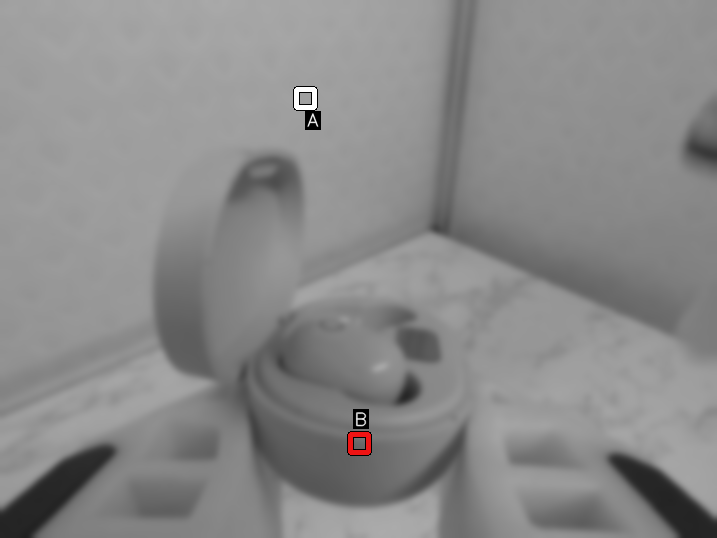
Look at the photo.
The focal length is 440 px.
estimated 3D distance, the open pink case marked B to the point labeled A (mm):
605
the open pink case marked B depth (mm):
59
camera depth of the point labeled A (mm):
602
